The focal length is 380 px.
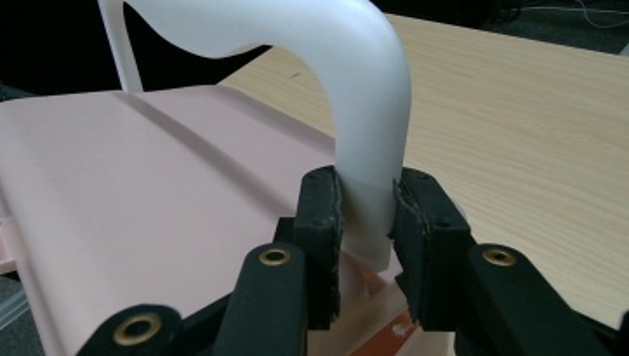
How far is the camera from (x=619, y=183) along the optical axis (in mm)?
322

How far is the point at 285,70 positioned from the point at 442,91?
0.246 metres

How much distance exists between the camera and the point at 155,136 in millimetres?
188

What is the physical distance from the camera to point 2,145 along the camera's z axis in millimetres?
182

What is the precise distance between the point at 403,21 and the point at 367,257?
0.598 m

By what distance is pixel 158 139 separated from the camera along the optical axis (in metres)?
0.185

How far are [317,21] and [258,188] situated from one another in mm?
77

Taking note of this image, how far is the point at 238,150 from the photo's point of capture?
177 mm

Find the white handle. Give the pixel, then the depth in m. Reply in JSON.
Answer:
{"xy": [360, 96], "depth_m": 0.082}

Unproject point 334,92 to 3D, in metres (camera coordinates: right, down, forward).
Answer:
(0.005, -0.019, 0.086)

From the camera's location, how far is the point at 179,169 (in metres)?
0.162

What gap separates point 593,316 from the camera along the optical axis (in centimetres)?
25.7

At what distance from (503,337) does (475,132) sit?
1.282ft

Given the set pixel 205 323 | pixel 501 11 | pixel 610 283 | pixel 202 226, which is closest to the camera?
pixel 205 323

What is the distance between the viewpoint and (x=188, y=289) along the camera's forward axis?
9.3 cm

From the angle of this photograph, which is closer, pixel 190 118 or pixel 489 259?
pixel 489 259

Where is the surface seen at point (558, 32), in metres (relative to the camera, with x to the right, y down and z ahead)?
(1.064, -0.637, 1.575)

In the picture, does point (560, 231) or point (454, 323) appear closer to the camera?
point (454, 323)
